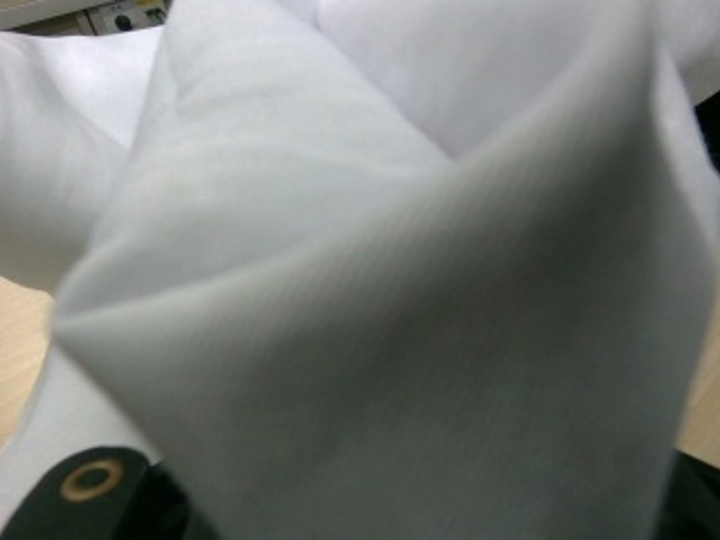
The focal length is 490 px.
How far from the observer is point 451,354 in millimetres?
55

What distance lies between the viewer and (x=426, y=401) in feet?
0.183

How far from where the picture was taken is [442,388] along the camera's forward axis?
0.056 m

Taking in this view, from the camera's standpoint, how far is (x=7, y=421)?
0.241 metres

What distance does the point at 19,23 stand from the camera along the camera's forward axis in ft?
3.823
